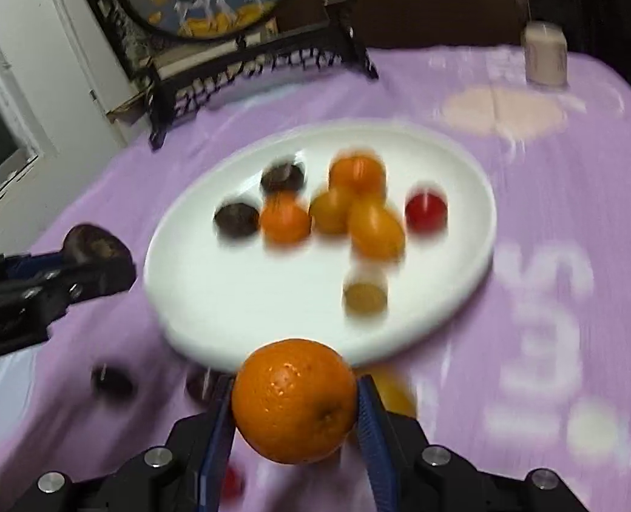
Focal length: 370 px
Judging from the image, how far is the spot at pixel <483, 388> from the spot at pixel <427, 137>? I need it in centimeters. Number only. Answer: 21.0
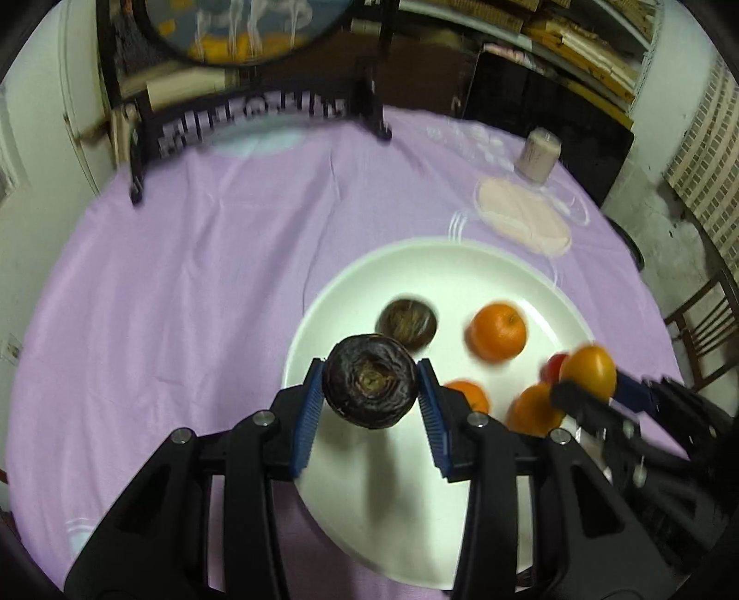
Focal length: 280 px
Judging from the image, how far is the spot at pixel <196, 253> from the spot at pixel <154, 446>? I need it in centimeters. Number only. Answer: 16.5
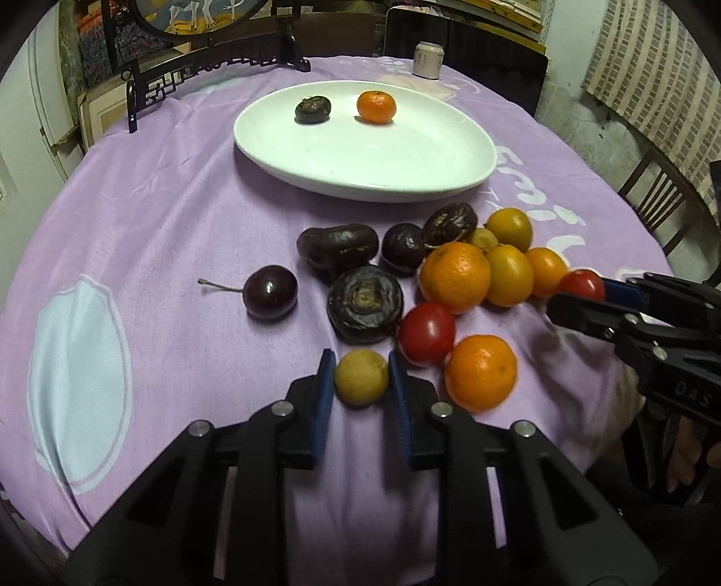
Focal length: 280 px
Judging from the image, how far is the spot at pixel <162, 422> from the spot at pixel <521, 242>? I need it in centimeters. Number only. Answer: 24.3
